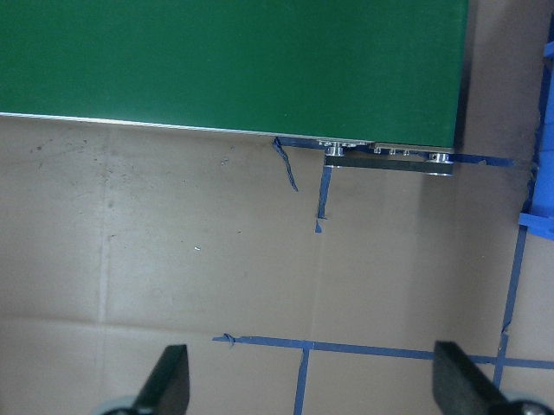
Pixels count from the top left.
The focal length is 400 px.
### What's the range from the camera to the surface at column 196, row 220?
Around 47 centimeters

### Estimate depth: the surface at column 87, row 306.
Around 48 centimeters

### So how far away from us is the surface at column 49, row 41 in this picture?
Around 38 centimeters

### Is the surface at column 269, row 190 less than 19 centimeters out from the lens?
Nope

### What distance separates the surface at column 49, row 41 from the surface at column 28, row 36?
Around 2 centimeters

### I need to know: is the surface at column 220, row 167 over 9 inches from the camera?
Yep

